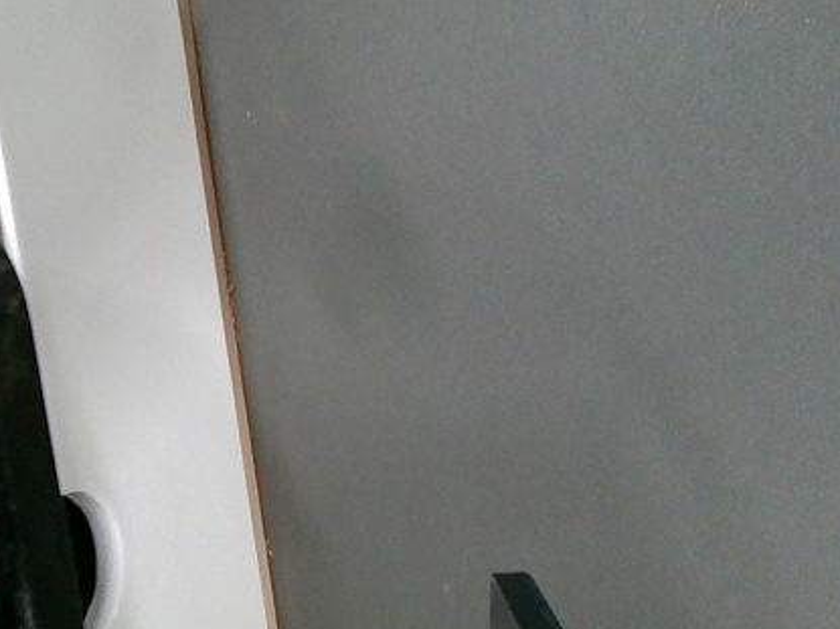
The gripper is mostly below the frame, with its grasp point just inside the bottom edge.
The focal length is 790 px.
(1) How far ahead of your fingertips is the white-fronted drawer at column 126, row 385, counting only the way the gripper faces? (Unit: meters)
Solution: Around 0.065 meters
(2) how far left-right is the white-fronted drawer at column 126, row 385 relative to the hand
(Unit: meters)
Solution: Left by 0.044 meters
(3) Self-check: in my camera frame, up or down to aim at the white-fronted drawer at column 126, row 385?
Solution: Up
